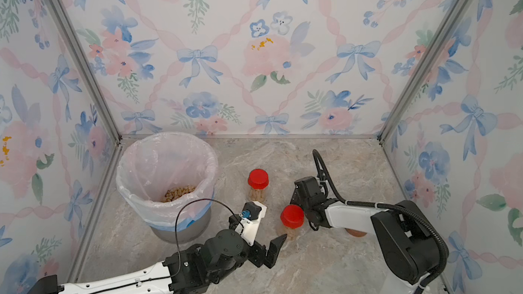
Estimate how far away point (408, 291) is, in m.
0.553
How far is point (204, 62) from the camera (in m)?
1.005
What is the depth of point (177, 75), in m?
1.043
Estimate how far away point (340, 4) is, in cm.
85.2
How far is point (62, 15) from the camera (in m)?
0.842
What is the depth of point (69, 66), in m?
0.926
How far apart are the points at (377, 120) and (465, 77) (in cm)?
38.8
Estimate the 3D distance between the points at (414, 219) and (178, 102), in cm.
90.1
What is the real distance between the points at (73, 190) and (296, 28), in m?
0.918
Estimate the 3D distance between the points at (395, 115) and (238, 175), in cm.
69.3
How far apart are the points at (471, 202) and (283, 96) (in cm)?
68.9
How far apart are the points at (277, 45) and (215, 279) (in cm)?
77.0
